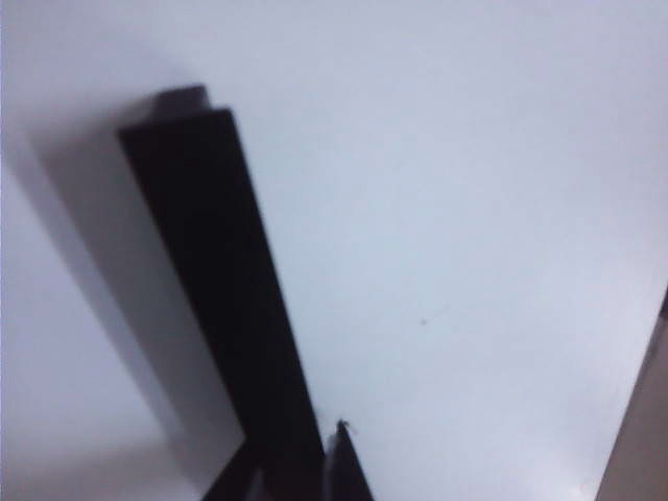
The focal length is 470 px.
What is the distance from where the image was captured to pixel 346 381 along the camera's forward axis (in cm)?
10.6

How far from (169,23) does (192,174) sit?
2.1cm

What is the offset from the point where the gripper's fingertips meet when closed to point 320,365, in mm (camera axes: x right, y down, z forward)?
(5, -13, 7)

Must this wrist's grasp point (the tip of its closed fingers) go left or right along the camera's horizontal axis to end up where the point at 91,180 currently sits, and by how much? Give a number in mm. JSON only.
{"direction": "left", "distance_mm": 29}

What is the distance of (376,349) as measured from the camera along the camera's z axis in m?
0.104

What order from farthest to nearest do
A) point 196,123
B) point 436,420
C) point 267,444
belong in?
point 436,420, point 267,444, point 196,123

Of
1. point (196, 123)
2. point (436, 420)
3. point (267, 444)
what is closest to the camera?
point (196, 123)

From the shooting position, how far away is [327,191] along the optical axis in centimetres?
8.4

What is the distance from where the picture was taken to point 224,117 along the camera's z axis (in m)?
0.062

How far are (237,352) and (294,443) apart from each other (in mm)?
23

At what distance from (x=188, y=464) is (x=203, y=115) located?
0.273 feet

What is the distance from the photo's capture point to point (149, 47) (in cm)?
6.6

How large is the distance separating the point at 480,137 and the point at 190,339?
0.066m

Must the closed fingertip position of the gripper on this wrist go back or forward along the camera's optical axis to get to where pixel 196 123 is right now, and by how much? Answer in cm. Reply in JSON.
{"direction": "back", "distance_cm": 3.3}

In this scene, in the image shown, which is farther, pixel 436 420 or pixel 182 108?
pixel 436 420

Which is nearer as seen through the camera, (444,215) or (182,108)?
(182,108)

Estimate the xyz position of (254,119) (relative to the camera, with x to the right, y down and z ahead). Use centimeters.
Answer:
(-1.4, -2.1, 7.6)

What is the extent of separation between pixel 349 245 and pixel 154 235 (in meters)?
0.034

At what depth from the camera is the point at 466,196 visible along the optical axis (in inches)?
3.65

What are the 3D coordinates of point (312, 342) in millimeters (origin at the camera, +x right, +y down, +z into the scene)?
(-6, 19, 98)

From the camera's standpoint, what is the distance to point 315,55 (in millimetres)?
74

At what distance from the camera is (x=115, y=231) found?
3.04 inches

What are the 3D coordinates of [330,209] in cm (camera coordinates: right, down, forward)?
(-0.2, -0.8, 8.6)

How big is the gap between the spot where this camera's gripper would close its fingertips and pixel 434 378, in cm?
3.7

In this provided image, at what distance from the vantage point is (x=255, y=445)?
0.285 feet

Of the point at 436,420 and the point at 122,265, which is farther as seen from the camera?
the point at 436,420

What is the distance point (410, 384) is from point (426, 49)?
73 mm
